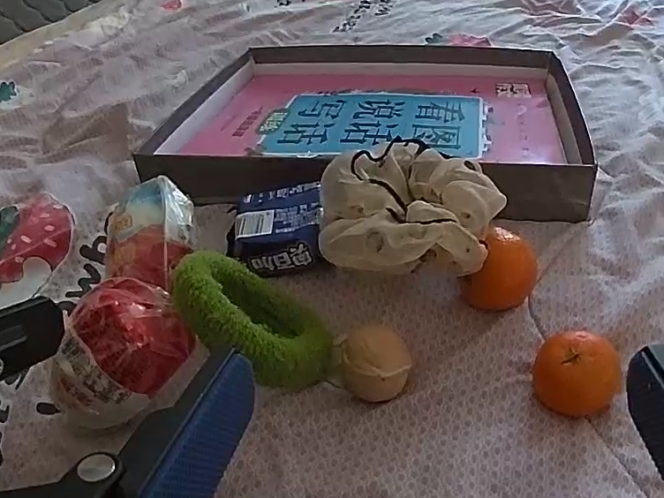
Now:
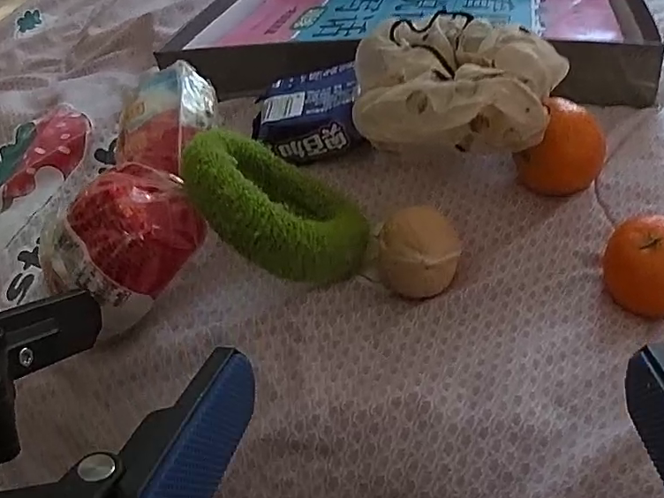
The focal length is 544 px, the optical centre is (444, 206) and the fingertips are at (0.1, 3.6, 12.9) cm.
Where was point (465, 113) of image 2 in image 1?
[416, 251]
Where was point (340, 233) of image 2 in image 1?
[309, 349]
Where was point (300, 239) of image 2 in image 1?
[278, 356]
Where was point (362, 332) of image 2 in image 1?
[329, 430]
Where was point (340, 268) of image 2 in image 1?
[310, 378]
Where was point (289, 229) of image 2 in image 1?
[268, 347]
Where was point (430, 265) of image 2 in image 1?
[385, 377]
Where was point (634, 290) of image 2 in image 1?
[557, 397]
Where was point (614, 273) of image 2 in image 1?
[542, 381]
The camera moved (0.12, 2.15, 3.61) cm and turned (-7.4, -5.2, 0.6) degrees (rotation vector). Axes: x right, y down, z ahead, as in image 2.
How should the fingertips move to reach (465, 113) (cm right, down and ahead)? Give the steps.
Match in image 1: (416, 251)
Lens distortion: small
Without the rotation = (416, 251) rotated by (7.4, 5.2, -0.6) degrees = (466, 181)
Shift in y = 181 - 113 = 68 px
Pixels from centre = 181 - 206 = -25 px
Depth = (focal length * move down - pixels from centre * move ahead) / shift = (544 * 2.15 - (-25) * 3.61) / 68 = (1169.6 - (-90.25)) / 68 = 1259.85 / 68 = 18.5 cm
Right of the camera = (x - centre x) * depth / focal length = (465 - 444) * 18.5 / 544 = 0.7 cm
Down from the camera = (y - centre y) * depth / focal length = (113 - 206) * 18.5 / 544 = -3.2 cm
Offset = (right, down, depth) - fingertips = (0.7, -3.2, 18.5) - (0.1, 3.6, 12.9) = (0.6, -6.8, 5.6) cm
Between the fingers? no
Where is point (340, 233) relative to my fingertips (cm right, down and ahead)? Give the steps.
Match in image 1: (309, 349)
Lens distortion: too large to triangulate
Depth: about 18.9 cm
Right of the camera = (x - centre x) * depth / focal length = (340 - 444) * 18.9 / 544 = -3.6 cm
Down from the camera = (y - centre y) * depth / focal length = (233 - 206) * 18.9 / 544 = 0.9 cm
Offset = (right, down, depth) - fingertips = (-3.6, 0.9, 18.9) - (0.1, 3.6, 12.9) = (-3.7, -2.7, 6.0) cm
Between the fingers? no
